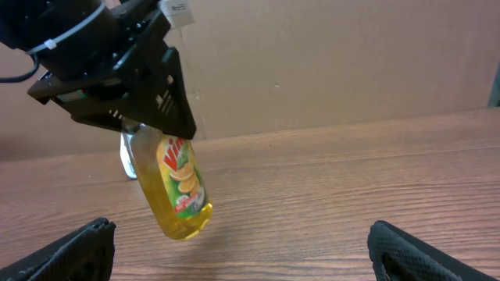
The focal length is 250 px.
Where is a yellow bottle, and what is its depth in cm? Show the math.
Pixel: (162, 154)
Endpoints: (140, 185), (197, 164)
Span in the image = √((197 − 140)² + (185 − 164)²) = 61 px
Physical span ≈ 5.3 cm
Distance = focal length × physical span / span in the image = 250 × 5.3 / 61 = 21.7 cm
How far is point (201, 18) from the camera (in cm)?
54.0
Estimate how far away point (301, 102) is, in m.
0.607
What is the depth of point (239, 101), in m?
0.616
